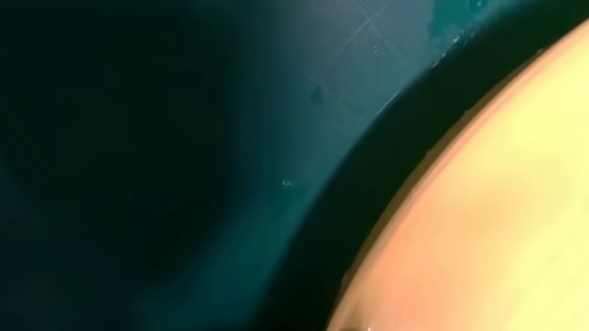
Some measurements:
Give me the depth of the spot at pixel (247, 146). 3.4 inches
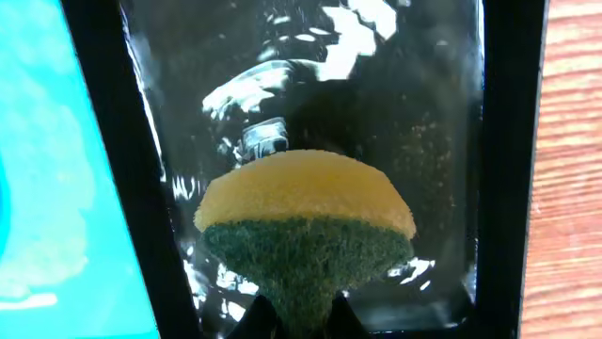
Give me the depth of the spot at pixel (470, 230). 6.9 inches
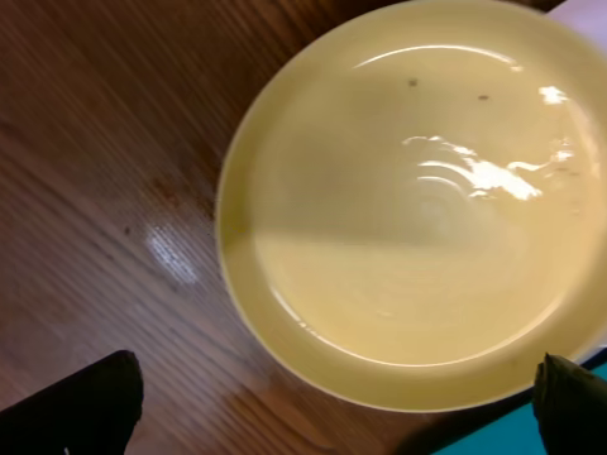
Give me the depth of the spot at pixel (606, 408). 2.6 inches
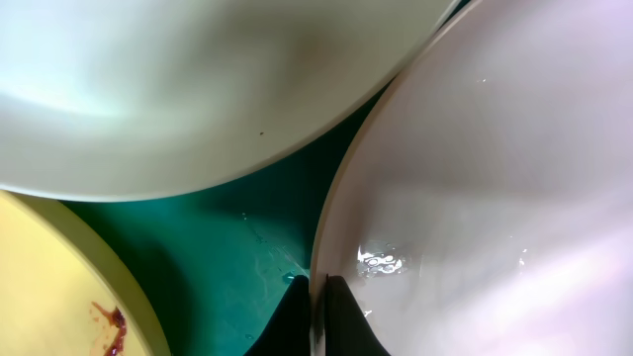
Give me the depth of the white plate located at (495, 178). 3.7 inches
